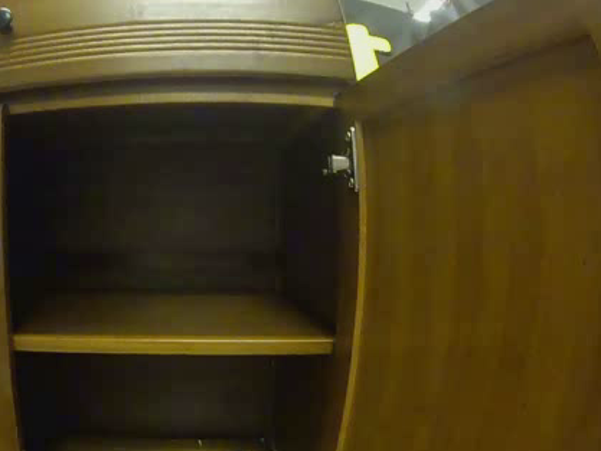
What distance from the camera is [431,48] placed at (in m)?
0.229

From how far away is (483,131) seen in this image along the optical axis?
0.203 m

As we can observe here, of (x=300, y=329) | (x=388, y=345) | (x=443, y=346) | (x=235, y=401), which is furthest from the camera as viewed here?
(x=235, y=401)

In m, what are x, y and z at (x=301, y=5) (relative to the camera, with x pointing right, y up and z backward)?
(0.021, 0.215, -0.360)

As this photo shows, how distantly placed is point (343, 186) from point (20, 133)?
0.280 meters

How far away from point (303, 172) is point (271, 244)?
0.192 m

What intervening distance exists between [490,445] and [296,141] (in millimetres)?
446

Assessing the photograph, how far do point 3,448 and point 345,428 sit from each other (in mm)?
290

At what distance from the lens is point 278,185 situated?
674 millimetres

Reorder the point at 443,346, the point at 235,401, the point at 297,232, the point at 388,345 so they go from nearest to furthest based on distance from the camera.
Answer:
the point at 443,346 → the point at 388,345 → the point at 297,232 → the point at 235,401

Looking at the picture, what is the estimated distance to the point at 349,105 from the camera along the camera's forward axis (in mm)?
343

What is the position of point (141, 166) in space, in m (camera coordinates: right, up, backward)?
(-0.220, 0.101, -0.633)

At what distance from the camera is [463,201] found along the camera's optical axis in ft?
0.732

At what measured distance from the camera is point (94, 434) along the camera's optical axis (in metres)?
0.595

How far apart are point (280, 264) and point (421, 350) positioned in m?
0.418

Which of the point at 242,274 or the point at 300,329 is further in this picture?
the point at 242,274

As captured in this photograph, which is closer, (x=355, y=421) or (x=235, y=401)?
(x=355, y=421)

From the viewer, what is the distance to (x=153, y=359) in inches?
24.95

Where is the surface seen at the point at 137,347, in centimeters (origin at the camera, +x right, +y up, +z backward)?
(-12.0, -10.4, -31.7)

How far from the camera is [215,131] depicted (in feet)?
1.737

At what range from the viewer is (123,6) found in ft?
1.057

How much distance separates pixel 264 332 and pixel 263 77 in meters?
0.230

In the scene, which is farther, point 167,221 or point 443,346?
point 167,221
